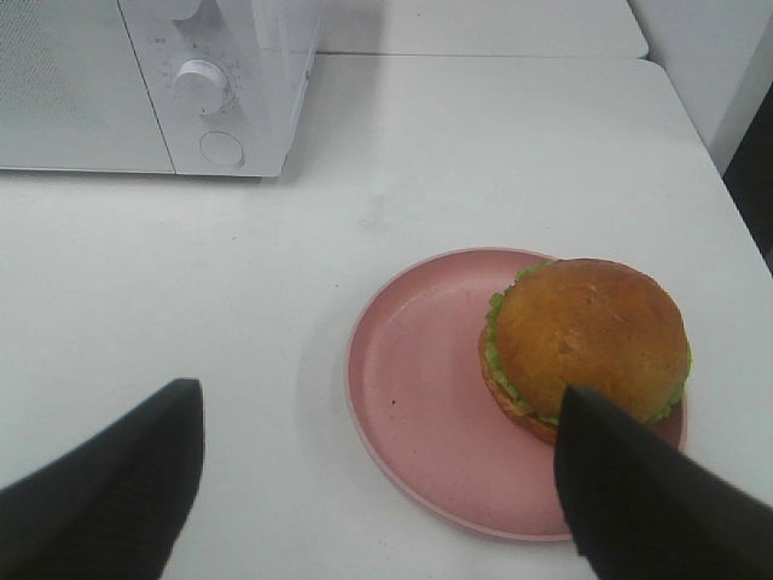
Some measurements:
Suppose the round button @ (221, 148) gets flicked horizontally so it crosses the whole picture before leaving. Does it go left or right?
1: left
2: right
Answer: 2
Suppose a lens blur is added that grows stronger with distance from the camera. Which of the round button @ (221, 148) or the burger would be less blurred?
1: the burger
2: the round button
Answer: 1
If the burger and the round button @ (221, 148) were both pushed rightward across the camera's view, which of the round button @ (221, 148) or the burger would be in the lead?
1: the round button
2: the burger
Answer: 2
Would the burger be in the half of this photo touching the neighbouring image if the neighbour went on the right?
1: no
2: yes
Answer: 2
Sorting by position in the frame with the lowest in the image listed first, which of the round button @ (221, 148) or the burger comes first?
1: the burger
2: the round button
Answer: 1
If the lens is focused on the burger, should I tell the photographer to turn the focus farther or nearer to sharpen the round button @ (221, 148)?
1: farther
2: nearer
Answer: 1
